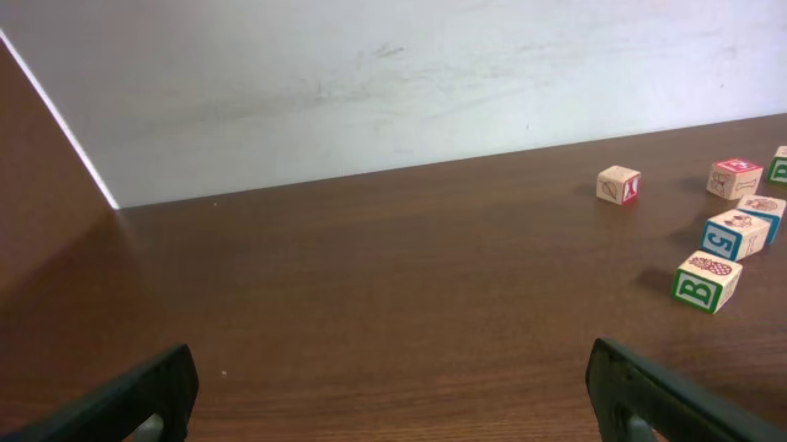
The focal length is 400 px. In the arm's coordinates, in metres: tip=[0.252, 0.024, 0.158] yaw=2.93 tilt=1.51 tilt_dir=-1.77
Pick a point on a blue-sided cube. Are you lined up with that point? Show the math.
Blue-sided cube: pixel (760, 206)
Going straight down, the gripper lands: below the picture
Offset right in the picture: about 0.299 m
Offset up in the picture: about 0.239 m
Picture right, in the arm's axes = (cos(yaw), sin(yaw)) = (cos(2.93), sin(2.93)) = (-0.978, 0.210)
Picture up, in the arm's axes = (-sin(yaw), cos(yaw)) = (-0.210, -0.978)
Move = offset right * picture right + offset up * picture up = 0.299 * (-0.978, 0.210) + 0.239 * (-0.210, -0.978) = (-0.343, -0.171) m
Target = tip + move = (0.252, 0.024) + (-0.343, -0.171) = (-0.091, -0.147) m
Distance to move = sqrt((-0.343)^2 + (-0.171)^2) = 0.383 m
Lined up (within 0.02 m)? 0.383 >= 0.02, so no
